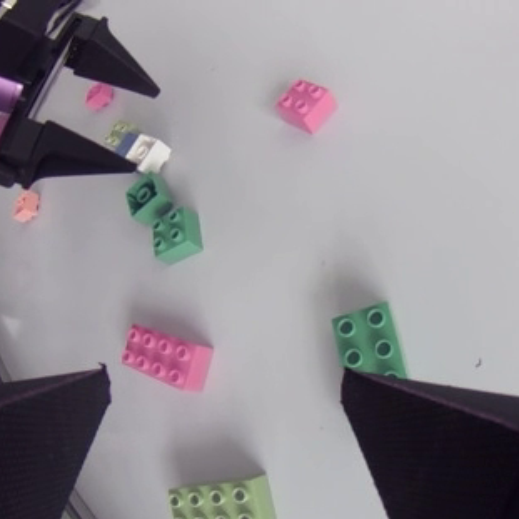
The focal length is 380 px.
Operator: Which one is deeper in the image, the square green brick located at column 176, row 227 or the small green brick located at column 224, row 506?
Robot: The square green brick
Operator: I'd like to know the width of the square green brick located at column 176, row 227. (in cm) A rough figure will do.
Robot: 3 centimeters
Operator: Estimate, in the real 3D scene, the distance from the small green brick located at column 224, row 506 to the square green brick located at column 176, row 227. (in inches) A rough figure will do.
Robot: 7 inches
